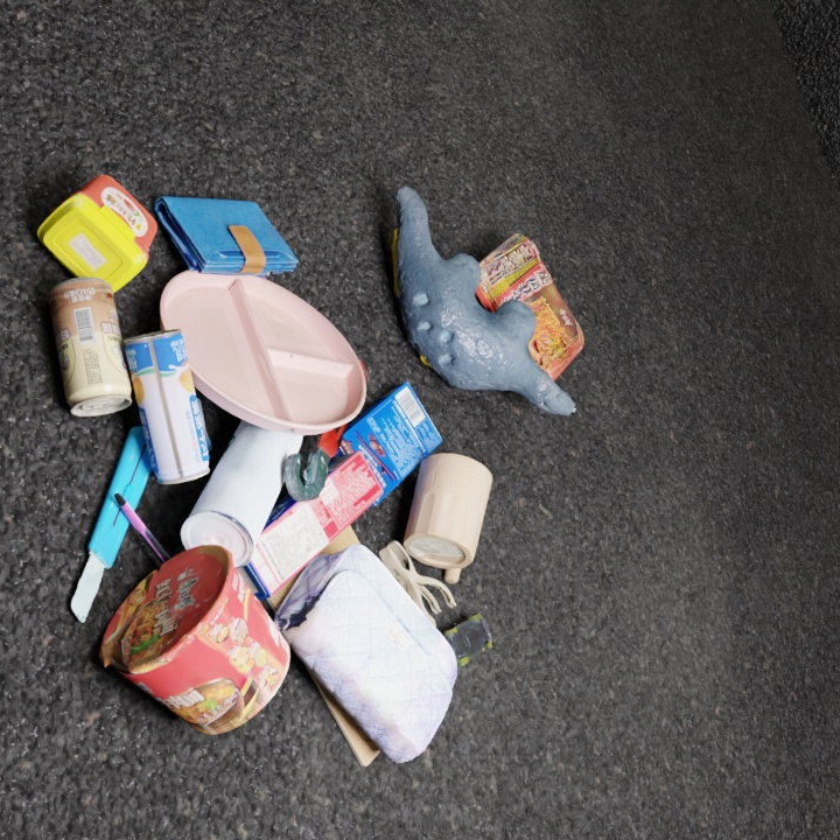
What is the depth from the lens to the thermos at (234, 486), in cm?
102.6
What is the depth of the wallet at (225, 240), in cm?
112.8
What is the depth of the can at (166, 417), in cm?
97.1
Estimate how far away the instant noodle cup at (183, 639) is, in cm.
91.2
